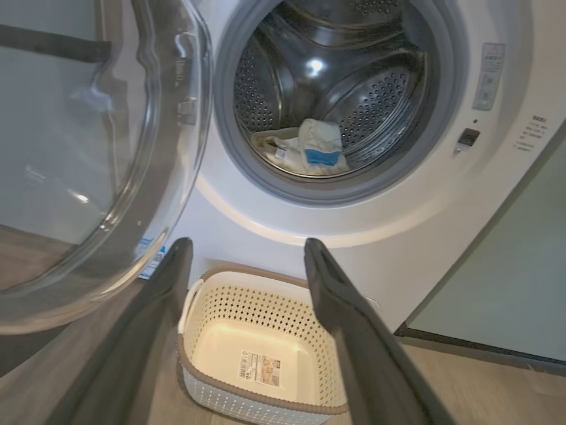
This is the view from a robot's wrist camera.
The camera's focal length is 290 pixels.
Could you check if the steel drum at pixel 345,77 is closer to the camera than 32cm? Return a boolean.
false
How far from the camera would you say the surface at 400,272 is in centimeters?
The estimated depth of the surface at 400,272 from the camera is 54.7cm.
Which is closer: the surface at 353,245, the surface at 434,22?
Comparing the surface at 353,245 and the surface at 434,22, the smaller distance from the camera belongs to the surface at 434,22.
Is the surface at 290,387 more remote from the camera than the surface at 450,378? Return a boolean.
false
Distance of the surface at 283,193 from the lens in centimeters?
Seen from the camera, the surface at 283,193 lies at a depth of 48.7cm.
